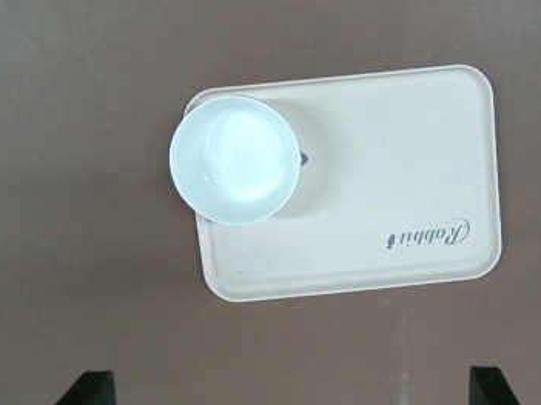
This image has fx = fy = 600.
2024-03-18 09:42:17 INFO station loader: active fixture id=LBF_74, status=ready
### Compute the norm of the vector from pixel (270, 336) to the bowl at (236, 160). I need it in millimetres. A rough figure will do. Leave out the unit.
194

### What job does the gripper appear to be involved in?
Possibly moving a bowl onto or off a tray

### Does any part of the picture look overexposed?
Yes, the inside of the bowl

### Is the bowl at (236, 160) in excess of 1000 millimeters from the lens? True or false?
False

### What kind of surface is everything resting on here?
Everything is resting on a plain, brownish flat surface.

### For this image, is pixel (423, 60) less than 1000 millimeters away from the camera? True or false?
True

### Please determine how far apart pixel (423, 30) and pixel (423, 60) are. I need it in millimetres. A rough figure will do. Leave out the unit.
30

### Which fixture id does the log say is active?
LBF_74

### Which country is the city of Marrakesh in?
Marrakesh is in Morocco.

